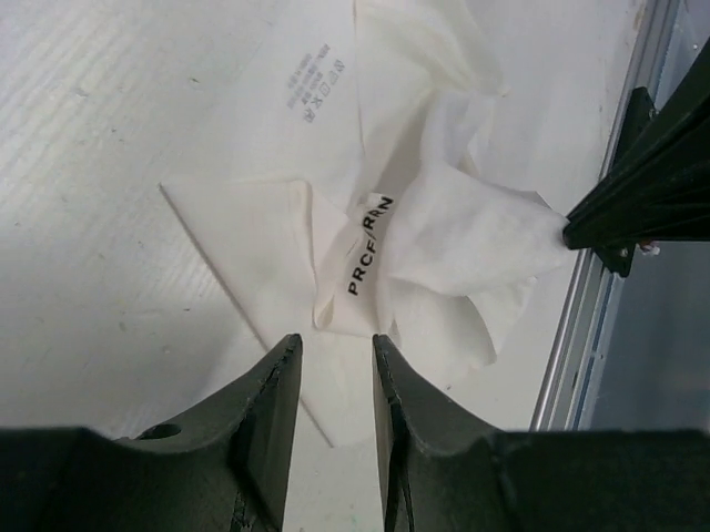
Query: Find the depth of the white cloth at (341, 224). Roughly is fine.
Result: ~22 cm.
